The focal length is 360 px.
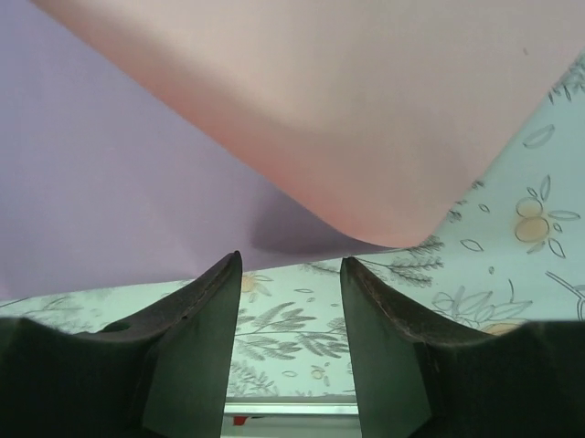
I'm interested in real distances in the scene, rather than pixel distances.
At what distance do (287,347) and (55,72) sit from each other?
190mm

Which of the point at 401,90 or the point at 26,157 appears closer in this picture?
the point at 401,90

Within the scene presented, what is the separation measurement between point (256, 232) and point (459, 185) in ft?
0.319

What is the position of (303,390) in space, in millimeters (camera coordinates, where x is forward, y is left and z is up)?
(210, -5, -101)

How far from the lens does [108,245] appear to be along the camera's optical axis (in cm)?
21.0

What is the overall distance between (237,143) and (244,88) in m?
0.025

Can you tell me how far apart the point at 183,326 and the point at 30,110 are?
186mm

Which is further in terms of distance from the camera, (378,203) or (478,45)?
(378,203)

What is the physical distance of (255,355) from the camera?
8.26 inches

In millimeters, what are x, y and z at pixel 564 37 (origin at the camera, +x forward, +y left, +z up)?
(129, -98, 65)

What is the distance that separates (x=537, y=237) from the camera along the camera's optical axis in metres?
0.152

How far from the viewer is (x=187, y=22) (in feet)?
0.521

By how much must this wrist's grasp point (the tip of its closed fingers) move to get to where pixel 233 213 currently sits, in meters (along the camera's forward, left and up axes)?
(0.035, 0.029, 0.021)

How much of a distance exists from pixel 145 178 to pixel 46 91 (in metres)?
0.069

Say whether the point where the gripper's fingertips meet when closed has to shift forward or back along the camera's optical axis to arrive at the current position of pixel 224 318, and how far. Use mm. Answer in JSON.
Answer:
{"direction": "back", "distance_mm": 36}

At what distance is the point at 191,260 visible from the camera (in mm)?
199

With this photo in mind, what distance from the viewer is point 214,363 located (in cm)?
10.1

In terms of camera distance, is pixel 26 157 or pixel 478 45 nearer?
pixel 478 45

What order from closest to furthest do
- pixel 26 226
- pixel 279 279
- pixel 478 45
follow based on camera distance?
1. pixel 478 45
2. pixel 279 279
3. pixel 26 226

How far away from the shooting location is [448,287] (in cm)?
16.9

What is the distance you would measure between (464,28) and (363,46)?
1.50 inches

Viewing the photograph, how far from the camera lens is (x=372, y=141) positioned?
15.6cm

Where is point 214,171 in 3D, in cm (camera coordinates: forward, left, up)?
(17.9, 4.0, 2.3)

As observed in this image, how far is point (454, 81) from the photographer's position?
0.141m

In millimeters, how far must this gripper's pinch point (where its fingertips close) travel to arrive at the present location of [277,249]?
36

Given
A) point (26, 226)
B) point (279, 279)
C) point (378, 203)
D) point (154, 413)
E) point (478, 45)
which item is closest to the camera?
point (154, 413)

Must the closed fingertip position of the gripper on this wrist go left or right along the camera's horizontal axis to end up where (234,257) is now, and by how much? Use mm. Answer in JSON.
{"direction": "left", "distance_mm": 22}
